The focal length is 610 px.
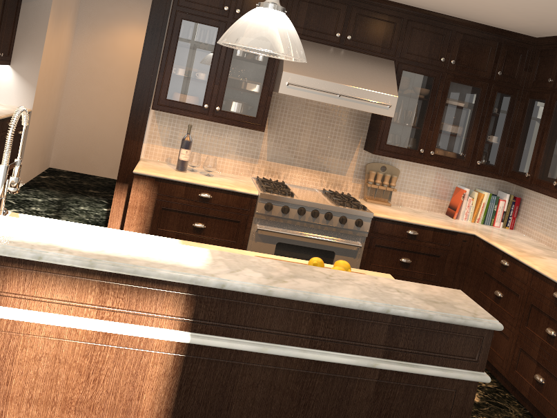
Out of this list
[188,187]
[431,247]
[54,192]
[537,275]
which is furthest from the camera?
[54,192]

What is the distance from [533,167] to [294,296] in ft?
11.6

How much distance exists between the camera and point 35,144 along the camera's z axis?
23.9ft

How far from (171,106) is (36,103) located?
2888 millimetres

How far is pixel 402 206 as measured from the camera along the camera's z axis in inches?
216

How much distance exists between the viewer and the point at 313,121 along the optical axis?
17.1ft

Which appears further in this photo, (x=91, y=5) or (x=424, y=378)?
(x=91, y=5)

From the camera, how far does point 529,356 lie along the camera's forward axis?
4.09 m

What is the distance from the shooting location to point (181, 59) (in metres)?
4.66

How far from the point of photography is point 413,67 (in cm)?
491

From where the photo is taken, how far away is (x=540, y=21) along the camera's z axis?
4.31 m

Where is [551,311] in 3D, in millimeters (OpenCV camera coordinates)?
(1728, 641, 3912)

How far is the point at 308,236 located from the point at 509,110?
207 cm

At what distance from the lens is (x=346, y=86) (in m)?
4.58

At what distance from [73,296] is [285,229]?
115 inches

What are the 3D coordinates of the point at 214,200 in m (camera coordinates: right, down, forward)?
(-0.48, -0.07, 4.62)

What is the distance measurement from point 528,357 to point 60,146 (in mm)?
6549

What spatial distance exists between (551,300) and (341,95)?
6.57 ft

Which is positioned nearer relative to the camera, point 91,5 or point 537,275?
point 537,275

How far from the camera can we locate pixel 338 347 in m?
2.04

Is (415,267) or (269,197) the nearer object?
(269,197)

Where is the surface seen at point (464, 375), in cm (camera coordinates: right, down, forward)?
(62, 55, 210)

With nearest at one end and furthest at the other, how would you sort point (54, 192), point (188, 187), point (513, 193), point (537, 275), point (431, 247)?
1. point (537, 275)
2. point (188, 187)
3. point (431, 247)
4. point (513, 193)
5. point (54, 192)
